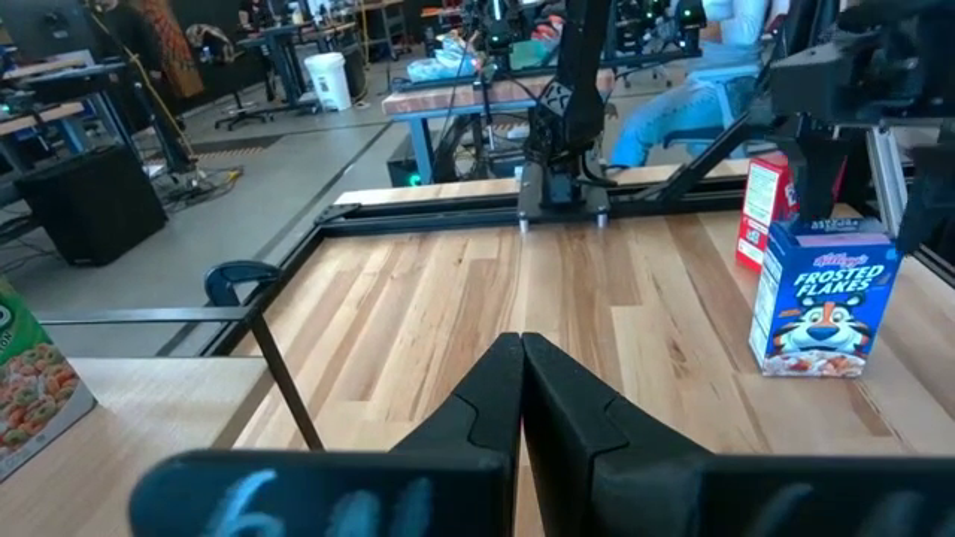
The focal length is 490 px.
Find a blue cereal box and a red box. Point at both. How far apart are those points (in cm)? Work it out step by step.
Blue cereal box: pixel (830, 263), depth ≈ 33.7 cm
Red box: pixel (770, 203), depth ≈ 47.3 cm
Difference in the image plane ≈ 7.3 cm
Depth difference = 47.3 - 33.7 = 13.6 cm
Distance = √(difference in the image plane² + depth difference²) = √(7.3² + 13.6²) = 15.4 cm
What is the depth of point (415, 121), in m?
1.79
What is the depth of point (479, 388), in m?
0.08
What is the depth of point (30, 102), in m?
3.21
